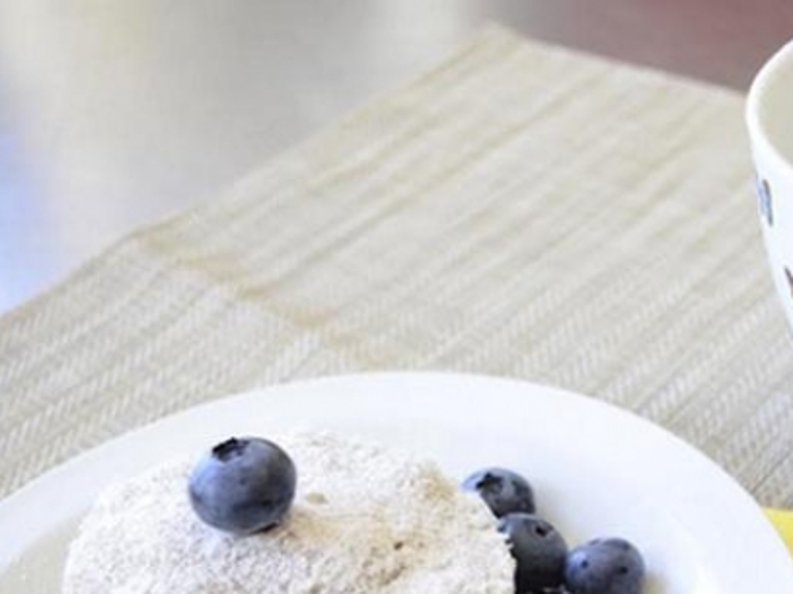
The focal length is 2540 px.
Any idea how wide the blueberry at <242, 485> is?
1.7cm
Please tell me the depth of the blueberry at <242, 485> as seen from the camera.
39.8cm
